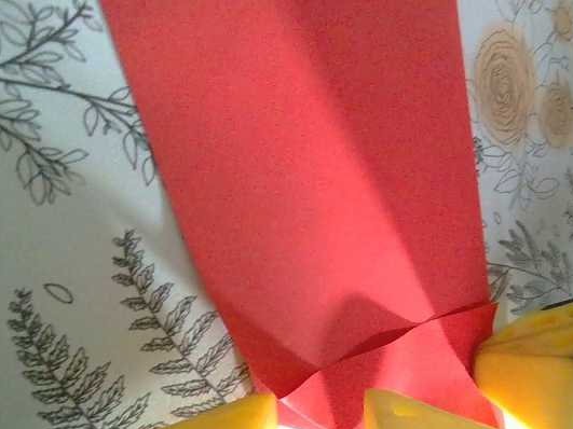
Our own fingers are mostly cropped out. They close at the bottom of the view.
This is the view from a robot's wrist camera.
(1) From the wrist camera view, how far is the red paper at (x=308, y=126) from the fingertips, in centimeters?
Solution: about 6.7 centimeters
